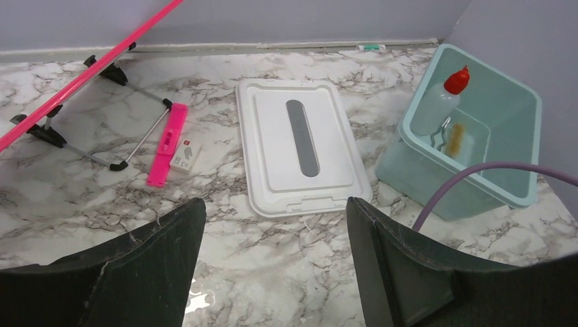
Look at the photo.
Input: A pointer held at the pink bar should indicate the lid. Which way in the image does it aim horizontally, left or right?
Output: right
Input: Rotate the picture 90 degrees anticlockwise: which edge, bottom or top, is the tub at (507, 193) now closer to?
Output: top
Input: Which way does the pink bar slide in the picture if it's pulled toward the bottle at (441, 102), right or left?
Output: right
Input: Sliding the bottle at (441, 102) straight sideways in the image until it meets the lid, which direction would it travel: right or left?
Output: left
